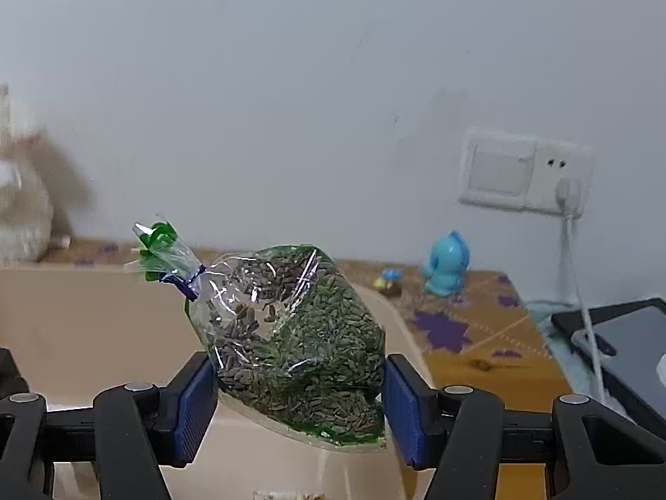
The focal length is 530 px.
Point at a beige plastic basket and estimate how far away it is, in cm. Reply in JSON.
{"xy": [82, 333], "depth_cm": 34.7}
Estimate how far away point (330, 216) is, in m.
0.65
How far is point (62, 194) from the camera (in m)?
0.66
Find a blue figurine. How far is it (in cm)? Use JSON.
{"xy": [450, 254], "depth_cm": 56.7}
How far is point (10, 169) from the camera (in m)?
0.54
